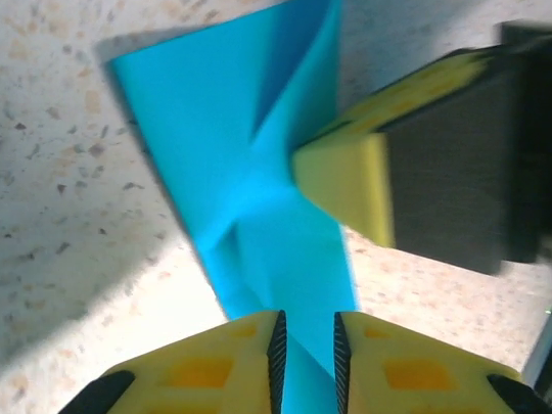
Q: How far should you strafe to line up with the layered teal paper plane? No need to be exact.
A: 25 mm left
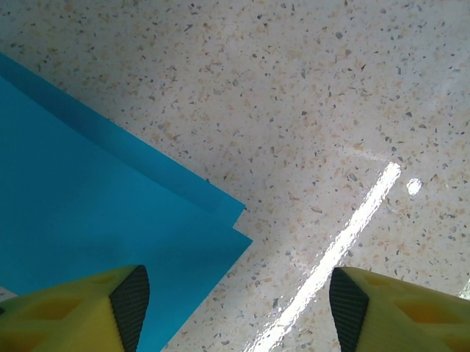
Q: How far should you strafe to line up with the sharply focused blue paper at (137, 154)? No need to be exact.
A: 53 mm left
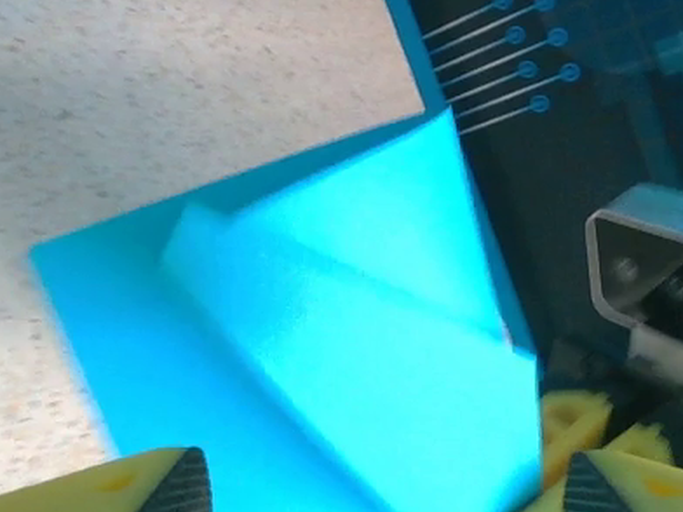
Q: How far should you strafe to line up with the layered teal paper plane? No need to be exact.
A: 19 mm left
